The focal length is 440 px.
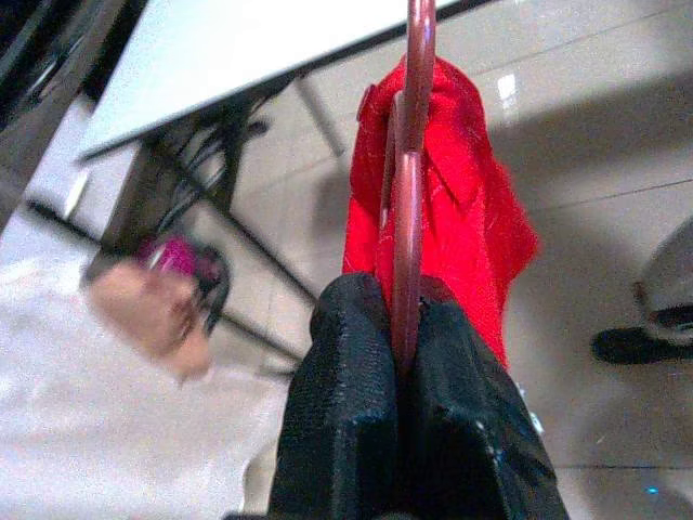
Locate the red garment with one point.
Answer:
(466, 206)

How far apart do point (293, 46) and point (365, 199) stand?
0.428m

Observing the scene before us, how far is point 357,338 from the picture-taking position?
0.066 meters

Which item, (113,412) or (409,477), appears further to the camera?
(113,412)

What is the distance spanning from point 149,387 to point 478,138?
20.59 inches

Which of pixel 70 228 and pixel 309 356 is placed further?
pixel 70 228

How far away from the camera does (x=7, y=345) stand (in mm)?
398

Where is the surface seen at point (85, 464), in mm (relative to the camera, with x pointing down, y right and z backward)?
(235, -311, -513)

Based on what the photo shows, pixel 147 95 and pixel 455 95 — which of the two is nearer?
pixel 455 95

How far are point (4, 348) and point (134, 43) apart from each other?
542mm

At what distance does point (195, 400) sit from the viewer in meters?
0.589

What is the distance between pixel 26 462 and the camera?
18.23 inches

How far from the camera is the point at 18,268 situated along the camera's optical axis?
0.382 meters

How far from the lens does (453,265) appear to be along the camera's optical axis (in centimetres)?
11.2

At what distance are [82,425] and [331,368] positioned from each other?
55.2 centimetres

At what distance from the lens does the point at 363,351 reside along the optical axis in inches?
2.52

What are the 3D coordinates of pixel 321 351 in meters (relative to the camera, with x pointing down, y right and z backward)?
(0.013, -0.004, -0.066)

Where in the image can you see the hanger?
(410, 194)

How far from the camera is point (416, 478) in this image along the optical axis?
6.1cm
